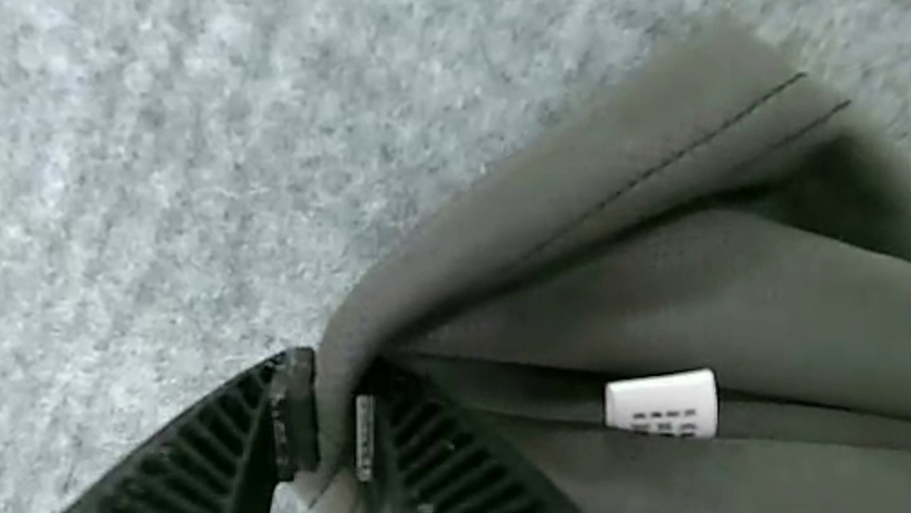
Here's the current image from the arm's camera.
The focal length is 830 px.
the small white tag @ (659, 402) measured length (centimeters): 1.8
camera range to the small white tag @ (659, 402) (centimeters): 13.5
